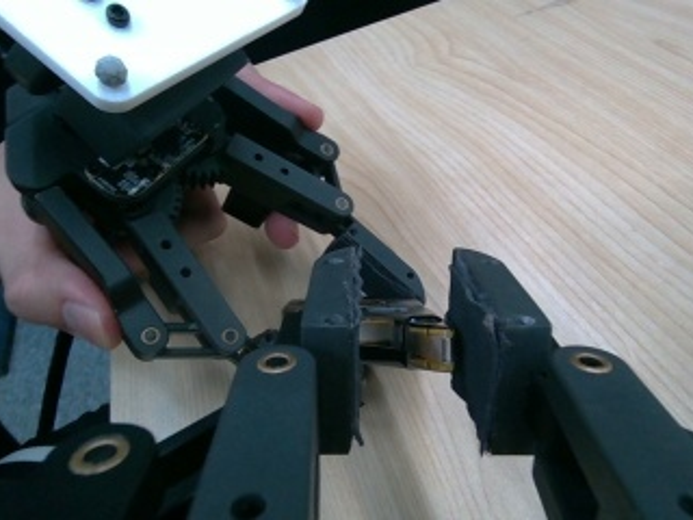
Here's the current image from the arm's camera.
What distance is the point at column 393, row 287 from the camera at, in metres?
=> About 0.170 metres.
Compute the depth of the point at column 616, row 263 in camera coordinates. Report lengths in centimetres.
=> 18.4 centimetres, roughly.
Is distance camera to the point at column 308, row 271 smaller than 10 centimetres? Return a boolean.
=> false
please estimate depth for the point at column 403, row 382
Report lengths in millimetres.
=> 171 millimetres, roughly.
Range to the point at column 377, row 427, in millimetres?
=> It's roughly 162 millimetres from the lens.
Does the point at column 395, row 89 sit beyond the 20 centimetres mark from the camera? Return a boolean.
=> true
